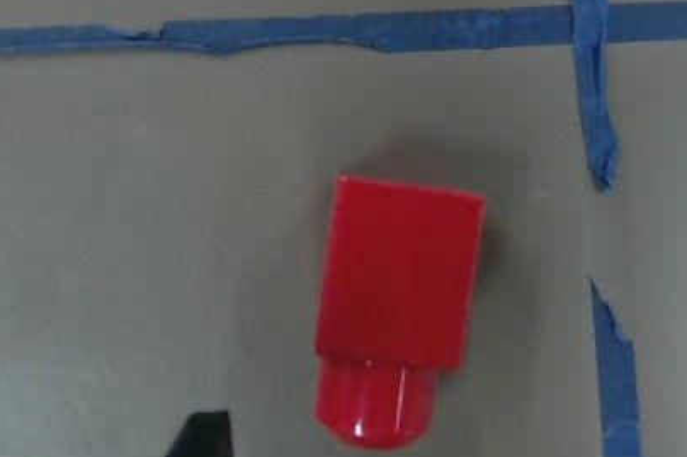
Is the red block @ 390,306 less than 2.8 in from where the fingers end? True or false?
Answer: true
